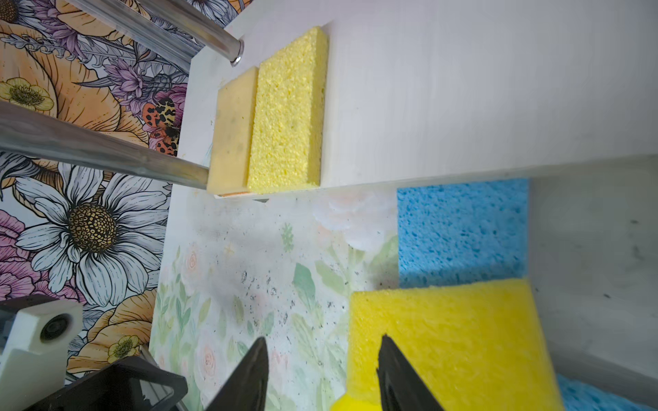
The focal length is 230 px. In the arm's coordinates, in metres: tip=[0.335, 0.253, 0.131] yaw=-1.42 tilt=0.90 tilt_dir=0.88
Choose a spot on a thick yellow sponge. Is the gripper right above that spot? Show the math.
Thick yellow sponge: pixel (286, 139)
Going straight down, the gripper lands at: (400, 311)
Error right in the picture: about -0.074 m
Error up in the picture: about 0.123 m
Picture right, in the arm's axes = (cos(yaw), sin(yaw)) = (cos(-1.42), sin(-1.42)) = (0.150, -0.989)
Picture up, in the arm's axes = (-sin(yaw), cos(yaw)) = (0.989, 0.150)
Move = error right * picture right + error up * picture up = -0.074 * (0.150, -0.989) + 0.123 * (0.989, 0.150) = (0.111, 0.092) m
New position = tip + move = (0.335, 0.253) + (0.111, 0.092) = (0.446, 0.345) m
Distance to move = sqrt(0.111^2 + 0.092^2) = 0.144 m
Lined up (within 0.02 m)? 0.144 >= 0.02, so no
